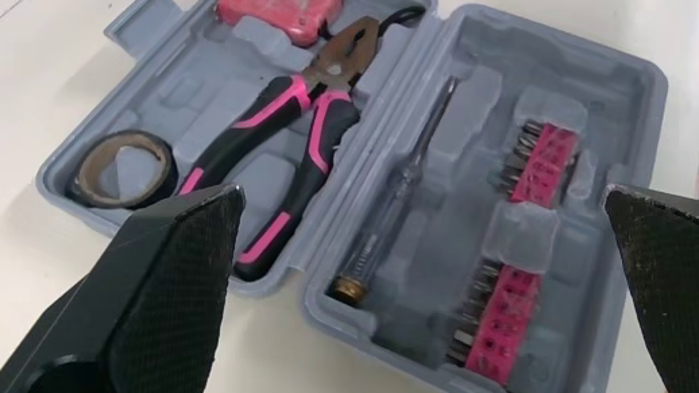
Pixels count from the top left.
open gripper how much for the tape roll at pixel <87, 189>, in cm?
4.4 cm
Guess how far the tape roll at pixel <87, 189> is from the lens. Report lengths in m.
0.235 m
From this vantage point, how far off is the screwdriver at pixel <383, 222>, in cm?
23.6 cm
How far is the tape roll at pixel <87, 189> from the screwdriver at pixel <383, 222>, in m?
0.132 m
